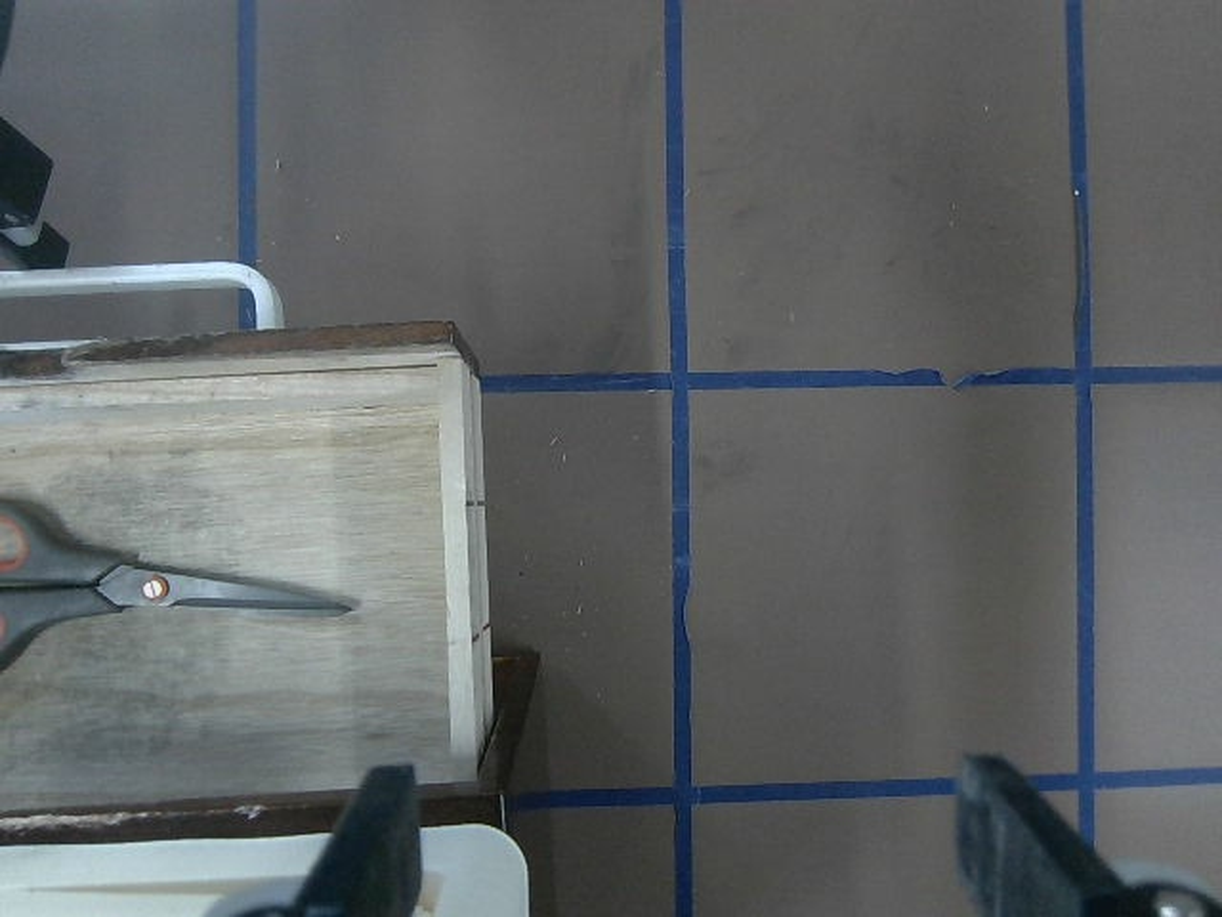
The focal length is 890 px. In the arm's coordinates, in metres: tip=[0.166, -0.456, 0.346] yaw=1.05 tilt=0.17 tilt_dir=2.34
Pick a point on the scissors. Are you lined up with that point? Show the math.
Scissors: pixel (58, 581)
Spot straight below the gripper: (614, 600)
Offset right in the picture ≈ -0.237 m
Offset up in the picture ≈ 0.025 m
Picture right, in the arm's axes = (cos(yaw), sin(yaw)) = (cos(1.05), sin(1.05)) = (0.498, 0.867)
Picture up, in the arm's axes = (-sin(yaw), cos(yaw)) = (-0.867, 0.498)
Move = offset right × picture right + offset up × picture up = -0.237 × (0.498, 0.867) + 0.025 × (-0.867, 0.498) = (-0.140, -0.193) m
Goal = tip + move = (0.166, -0.456) + (-0.140, -0.193) = (0.026, -0.649) m
Length of the move = √((-0.140)² + (-0.193)²) = 0.238 m
Lined up (within 0.02 m)? 0.238 ≥ 0.02, so no
